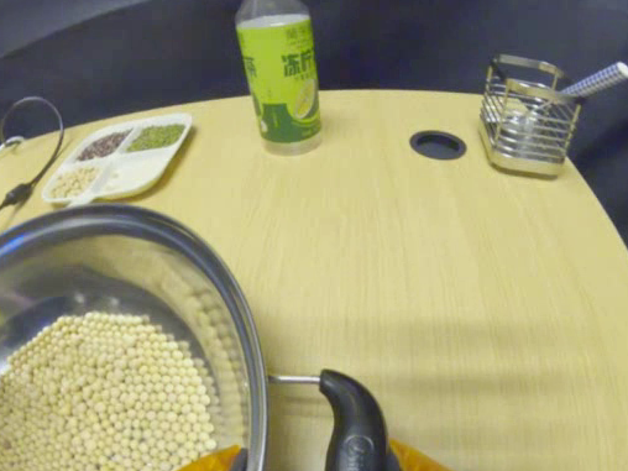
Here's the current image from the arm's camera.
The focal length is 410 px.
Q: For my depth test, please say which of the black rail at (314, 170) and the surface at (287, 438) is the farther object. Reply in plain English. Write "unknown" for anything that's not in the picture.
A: unknown
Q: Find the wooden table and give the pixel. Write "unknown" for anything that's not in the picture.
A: (474, 262)
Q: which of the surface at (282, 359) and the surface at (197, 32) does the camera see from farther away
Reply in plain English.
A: The more distant is the surface at (197, 32).
